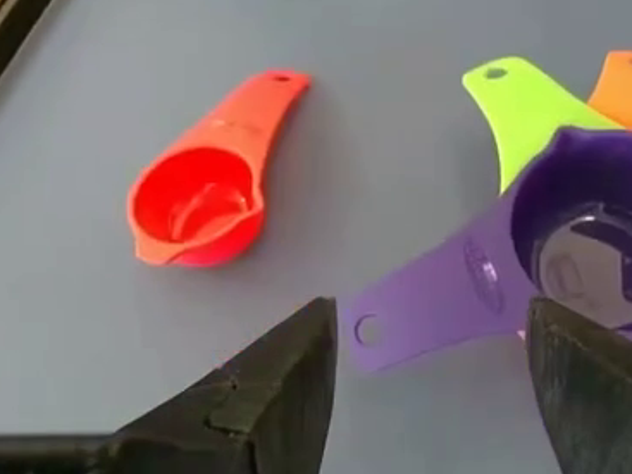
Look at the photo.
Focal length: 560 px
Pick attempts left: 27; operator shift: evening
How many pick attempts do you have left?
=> 27 pick attempts
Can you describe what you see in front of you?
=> I see brightly coloured measuring cups in red-orange, purple, green and orange on a grey surface, with the dark jaws of my gripper at the bottom.
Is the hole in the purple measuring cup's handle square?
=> No, the hole in the purple handle is round.
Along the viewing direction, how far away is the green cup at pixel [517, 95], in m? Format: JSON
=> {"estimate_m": 0.229}
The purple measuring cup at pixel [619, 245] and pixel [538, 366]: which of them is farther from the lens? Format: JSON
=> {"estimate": "purple measuring cup at pixel [619, 245]"}
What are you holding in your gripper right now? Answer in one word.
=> Nothing
